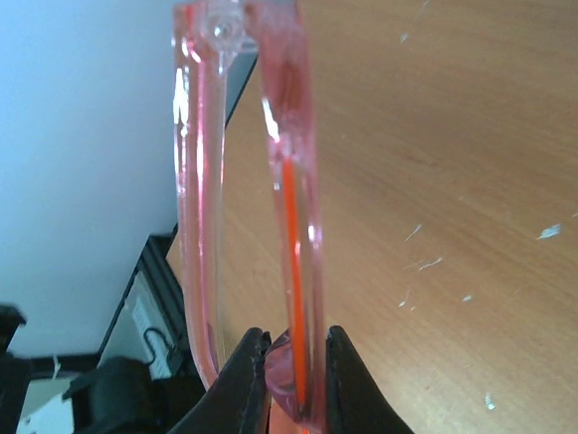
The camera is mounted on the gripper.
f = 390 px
Do you think point [133, 259] or point [76, 154] is closer to the camera?
=> Point [76, 154]
Can you measure point [460, 20] to point [264, 295] (mm)? A rough figure will do. Spell it out.
=> Three hundred thirty-two millimetres
Point [313, 32] or point [475, 281]: which one is nearer the camera?
=> Point [475, 281]
Any idea how far point [40, 130] is from point [313, 32] (mm)? A rough figure will do. Spell it out.
=> Three hundred seventy-seven millimetres
